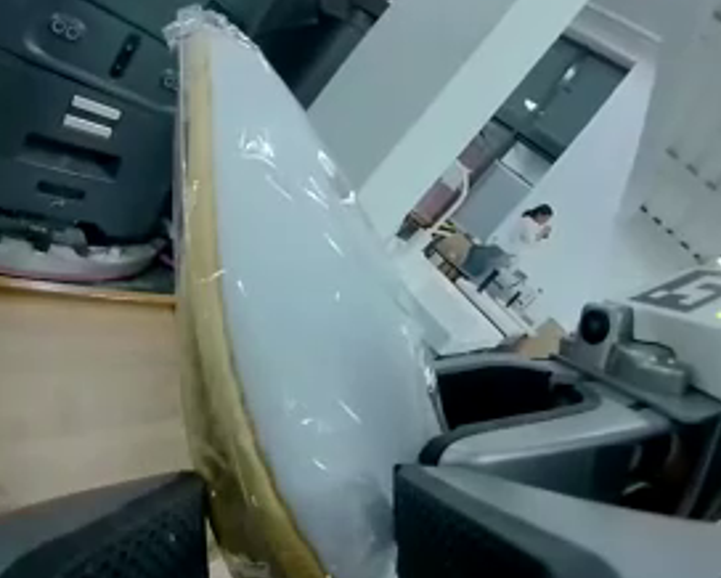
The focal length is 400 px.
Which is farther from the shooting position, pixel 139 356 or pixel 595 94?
pixel 595 94

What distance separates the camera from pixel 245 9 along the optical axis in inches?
25.92

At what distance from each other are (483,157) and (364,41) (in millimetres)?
5082

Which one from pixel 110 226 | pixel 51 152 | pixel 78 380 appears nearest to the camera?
pixel 78 380

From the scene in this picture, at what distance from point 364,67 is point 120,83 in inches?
18.33

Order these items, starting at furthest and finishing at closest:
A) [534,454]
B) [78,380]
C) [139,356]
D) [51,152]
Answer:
[51,152] → [139,356] → [78,380] → [534,454]

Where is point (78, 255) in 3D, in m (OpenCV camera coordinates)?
(-0.600, -0.072, 0.726)

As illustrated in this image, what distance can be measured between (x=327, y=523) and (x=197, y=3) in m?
0.795

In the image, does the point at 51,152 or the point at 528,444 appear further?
the point at 51,152

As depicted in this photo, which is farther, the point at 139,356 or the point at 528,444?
the point at 139,356

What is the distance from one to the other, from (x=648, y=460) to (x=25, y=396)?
15.28 inches

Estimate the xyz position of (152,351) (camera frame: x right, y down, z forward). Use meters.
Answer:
(-0.215, 0.066, 0.378)

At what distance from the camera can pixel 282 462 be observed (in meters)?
0.092

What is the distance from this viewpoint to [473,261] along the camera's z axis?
3592 millimetres

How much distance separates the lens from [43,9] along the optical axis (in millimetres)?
414

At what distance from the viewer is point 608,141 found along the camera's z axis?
4.431 m

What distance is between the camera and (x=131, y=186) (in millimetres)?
749

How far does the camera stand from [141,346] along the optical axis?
372 mm

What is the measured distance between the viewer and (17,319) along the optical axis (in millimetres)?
274

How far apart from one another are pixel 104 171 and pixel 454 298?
106.2 cm

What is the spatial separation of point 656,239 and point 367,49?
478.8cm

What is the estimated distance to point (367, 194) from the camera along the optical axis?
74.0cm

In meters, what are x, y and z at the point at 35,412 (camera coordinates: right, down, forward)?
(-0.248, 0.098, 0.241)
